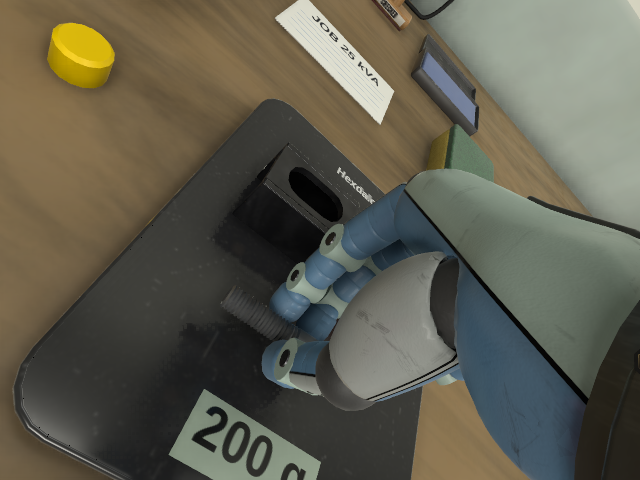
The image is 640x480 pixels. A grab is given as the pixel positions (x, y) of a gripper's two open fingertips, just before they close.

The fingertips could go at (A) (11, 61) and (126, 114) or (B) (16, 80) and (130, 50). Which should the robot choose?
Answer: B

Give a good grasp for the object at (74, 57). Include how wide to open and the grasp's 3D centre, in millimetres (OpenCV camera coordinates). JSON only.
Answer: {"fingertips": [[20, 38], [132, 85]], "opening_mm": 48, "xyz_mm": [-117, -86, 193]}

